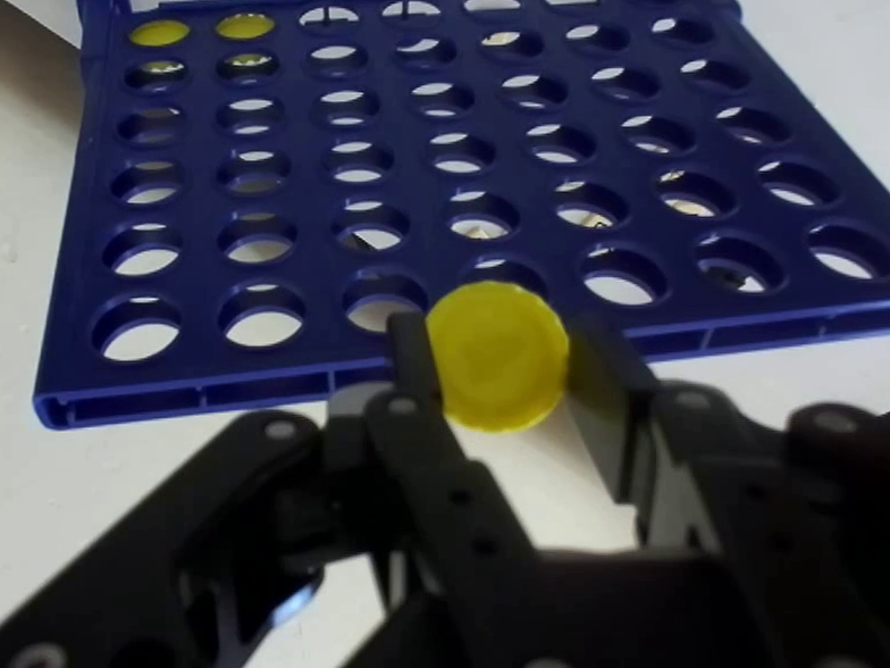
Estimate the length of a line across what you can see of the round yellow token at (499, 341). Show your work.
Real span ≈ 3.0 cm
Edges: (487, 281), (517, 430)
Span in pixels = √((517 - 487)² + (430 - 281)²) = 152 px
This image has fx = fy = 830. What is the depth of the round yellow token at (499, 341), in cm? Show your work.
Depth = focal length × real span / span in pixels = 830 × 3.0 / 152 = 16.4 cm
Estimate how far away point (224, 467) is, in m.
0.11
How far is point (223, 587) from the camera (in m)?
0.10
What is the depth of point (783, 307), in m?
0.22
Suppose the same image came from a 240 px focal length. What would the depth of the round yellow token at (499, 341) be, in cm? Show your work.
Depth = focal length × real span / span in pixels = 240 × 3.0 / 152 = 4.7 cm
